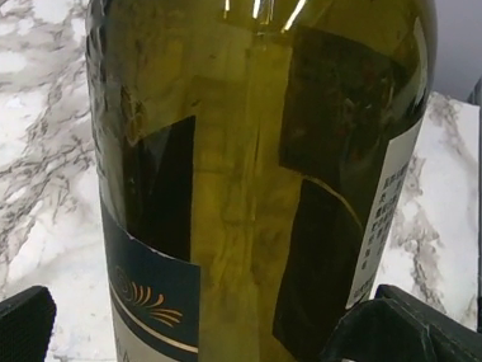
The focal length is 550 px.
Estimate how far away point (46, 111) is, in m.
0.44
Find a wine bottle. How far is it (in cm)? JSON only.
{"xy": [261, 15], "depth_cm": 8.9}
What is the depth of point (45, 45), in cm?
49.5
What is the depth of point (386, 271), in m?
0.40
